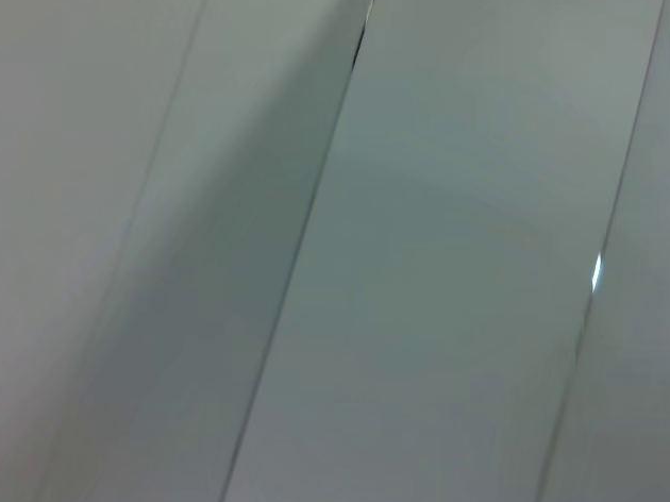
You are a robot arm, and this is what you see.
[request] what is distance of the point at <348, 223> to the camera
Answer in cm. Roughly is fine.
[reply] 88 cm, roughly.
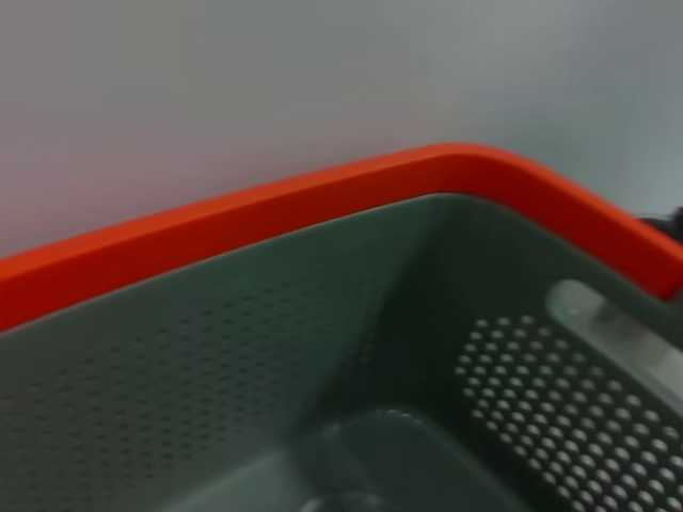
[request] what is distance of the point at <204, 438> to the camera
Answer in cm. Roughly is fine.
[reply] 34 cm, roughly.
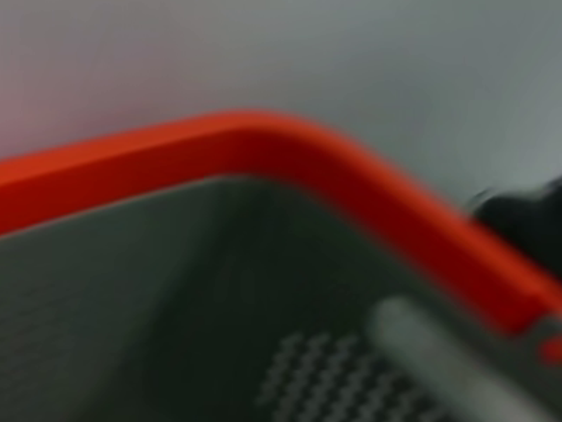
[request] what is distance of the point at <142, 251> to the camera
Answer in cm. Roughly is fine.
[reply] 30 cm, roughly.
